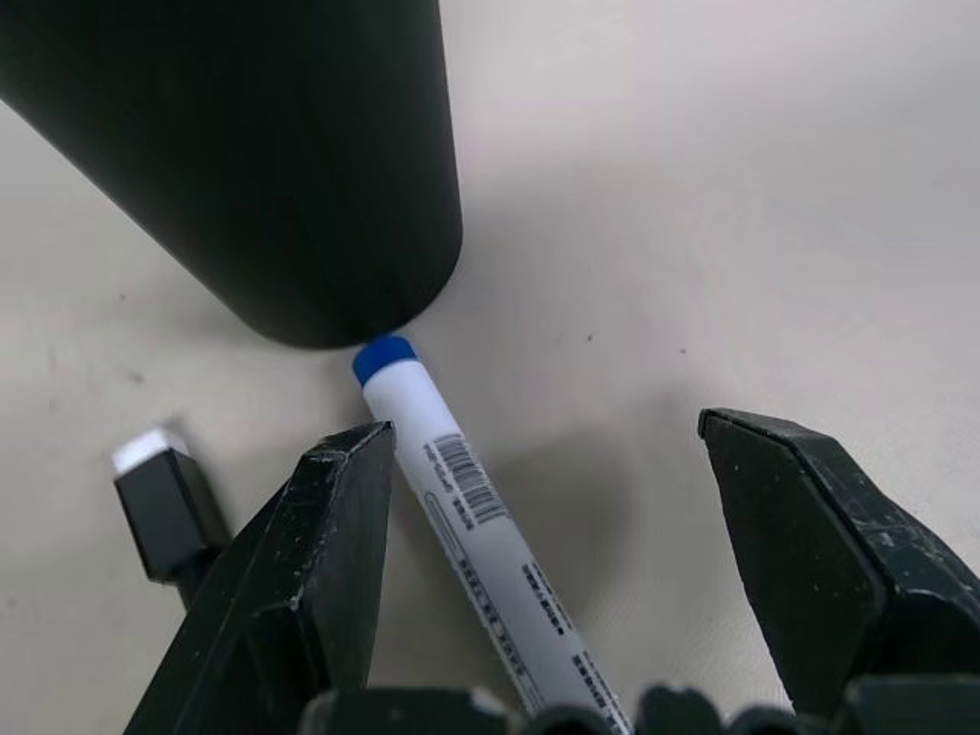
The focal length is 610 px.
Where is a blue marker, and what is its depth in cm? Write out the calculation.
Pixel: (475, 527)
Opposite edges: (452, 567), (518, 528)
Size in the image = sqrt((518 - 452)^2 + (567 - 528)^2) = 77 px
True size: about 1.3 cm
Depth = focal length * true size / size in the image = 610 * 1.3 / 77 = 10.3 cm
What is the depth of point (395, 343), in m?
0.127
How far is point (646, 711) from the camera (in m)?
0.053
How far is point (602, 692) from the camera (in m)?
0.095
